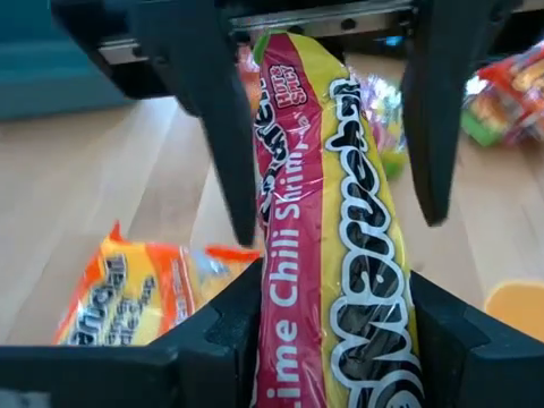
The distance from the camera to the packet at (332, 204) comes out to eighty millimetres.
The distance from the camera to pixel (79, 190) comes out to three hundred seven millimetres.
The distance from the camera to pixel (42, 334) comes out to two hundred thirty-seven millimetres.
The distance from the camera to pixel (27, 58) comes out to three hundred ninety-six millimetres.
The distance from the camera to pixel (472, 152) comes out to three hundred eighty-five millimetres.
